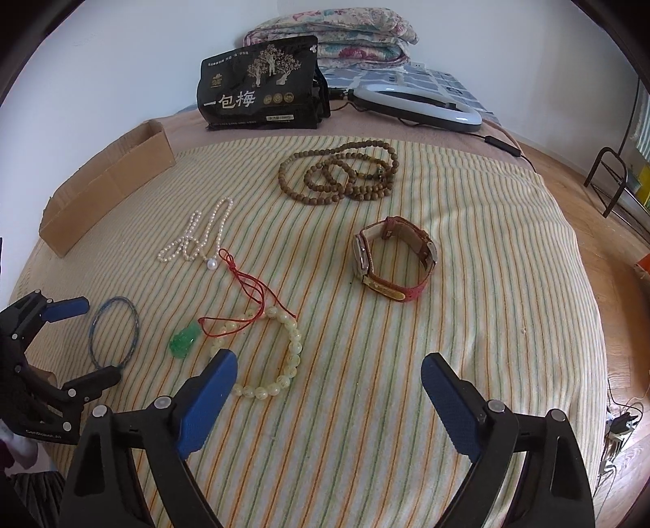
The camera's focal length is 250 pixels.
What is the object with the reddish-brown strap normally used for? It is worn on the wrist to tell the time.
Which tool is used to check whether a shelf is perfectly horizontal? A spirit level
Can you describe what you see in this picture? Several pieces of jewelry, including beaded strands and a watch, are spread out on a striped cloth, with a black bag, an open cardboard box and a ring-shaped light behind them and black gripper jaws in the foreground.
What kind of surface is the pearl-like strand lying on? A striped cloth
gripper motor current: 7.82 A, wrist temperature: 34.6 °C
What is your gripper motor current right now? My gripper motor current is 7.82 A.
The watch at (396, 258): more than 70 mm from the lens or not? (Y/N) Y
